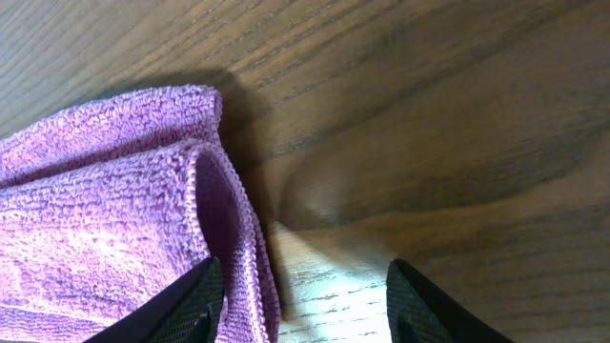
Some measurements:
In this image, the depth of pixel 401,65 is roughly 9.6 centimeters.
Between pixel 529,269 and pixel 172,126, the nearer to the camera turns out to be pixel 529,269.
Straight-line distance, pixel 529,269 to pixel 401,65: 6.9 centimeters.
Between pixel 32,294 and pixel 568,312, the distance is 23.1 centimeters.
